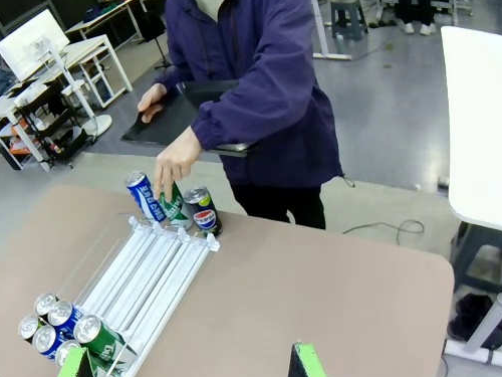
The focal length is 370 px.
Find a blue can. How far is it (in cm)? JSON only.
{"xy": [137, 183], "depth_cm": 78.8}
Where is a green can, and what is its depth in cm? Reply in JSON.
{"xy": [92, 334], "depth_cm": 54.8}
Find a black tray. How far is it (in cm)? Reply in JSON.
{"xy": [182, 104], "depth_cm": 90.0}
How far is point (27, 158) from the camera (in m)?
3.49
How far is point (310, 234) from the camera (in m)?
0.70
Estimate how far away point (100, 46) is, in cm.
324.9
